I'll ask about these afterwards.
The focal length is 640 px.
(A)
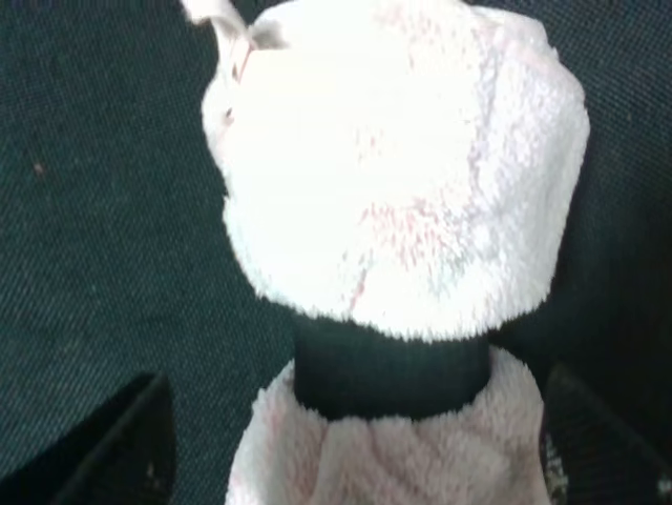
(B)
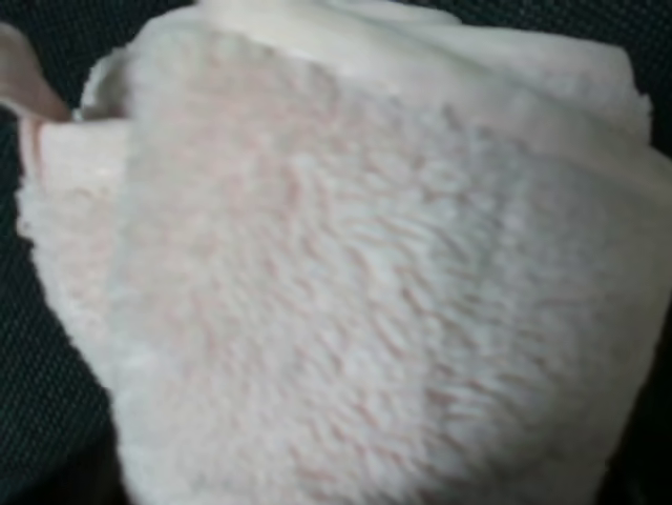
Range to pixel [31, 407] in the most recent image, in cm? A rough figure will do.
Around 14 cm.

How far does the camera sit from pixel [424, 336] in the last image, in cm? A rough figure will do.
It's roughly 6 cm from the lens.

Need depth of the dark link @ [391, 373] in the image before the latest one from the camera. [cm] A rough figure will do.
I'd estimate 15 cm.

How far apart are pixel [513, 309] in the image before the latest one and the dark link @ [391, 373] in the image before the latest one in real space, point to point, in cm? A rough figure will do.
Roughly 3 cm.

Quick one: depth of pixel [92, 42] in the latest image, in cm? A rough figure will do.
Maybe 12 cm.

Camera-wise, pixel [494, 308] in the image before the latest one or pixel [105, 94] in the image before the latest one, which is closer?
It's pixel [494, 308] in the image before the latest one.

